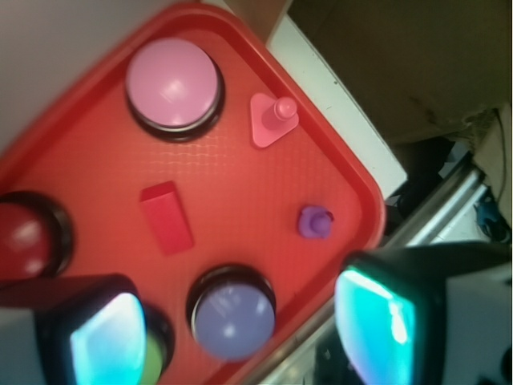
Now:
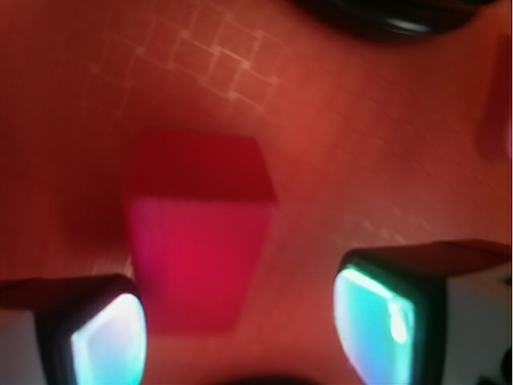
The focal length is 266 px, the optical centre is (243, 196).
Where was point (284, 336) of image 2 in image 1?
[222, 240]
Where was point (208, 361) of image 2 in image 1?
[198, 259]
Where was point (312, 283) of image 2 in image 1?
[221, 215]
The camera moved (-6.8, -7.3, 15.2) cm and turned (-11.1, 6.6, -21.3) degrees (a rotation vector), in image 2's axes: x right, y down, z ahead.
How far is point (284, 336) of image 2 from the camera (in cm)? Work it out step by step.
Match in image 1: (222, 240)
Lens distortion: small
With the camera's turn undone = (222, 240) rotated by (11.1, -6.6, 21.3) degrees = (186, 173)
Parallax in y = 173 − 336 = -163 px
Pixels from centre = 173 − 196 = -23 px
Depth = (focal length × move down − pixels from centre × move ahead) / parallax = (266 × (-7.3) − (-23) × 15.2) / (-163) = (-1941.8 − (-349.6)) / (-163) = -1592.2 / (-163) = 9.8 cm
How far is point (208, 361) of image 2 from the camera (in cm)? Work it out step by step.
Match in image 1: (198, 259)
Lens distortion: too large to triangulate
Estimated depth ≈ 9.4 cm
